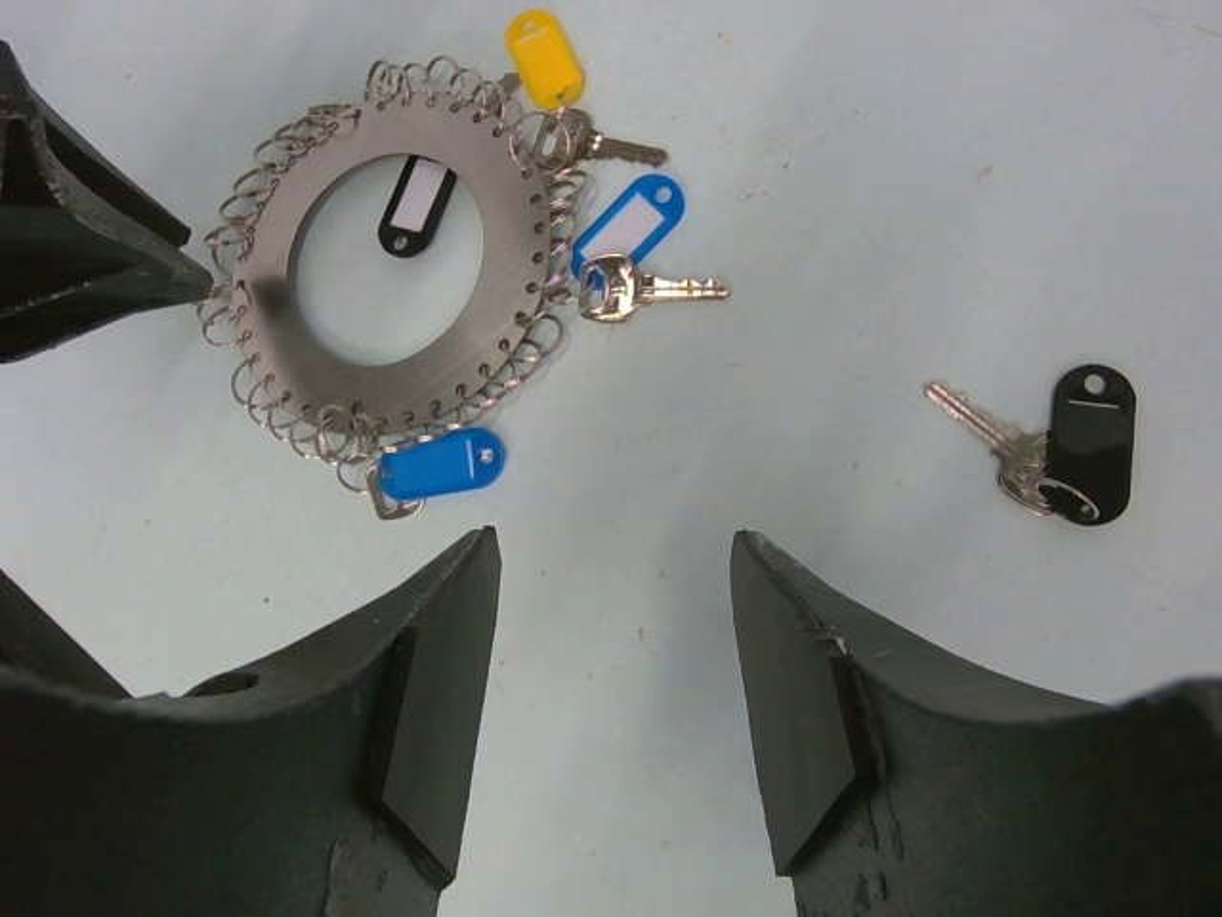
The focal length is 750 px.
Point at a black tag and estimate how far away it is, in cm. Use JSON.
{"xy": [1089, 476], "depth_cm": 21.6}
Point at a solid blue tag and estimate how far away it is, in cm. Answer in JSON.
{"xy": [464, 459], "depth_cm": 26.6}
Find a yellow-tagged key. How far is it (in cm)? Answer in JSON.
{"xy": [537, 42], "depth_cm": 29.1}
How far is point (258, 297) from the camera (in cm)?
30.5
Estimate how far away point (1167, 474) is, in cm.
21.3
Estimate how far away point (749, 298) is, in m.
0.255
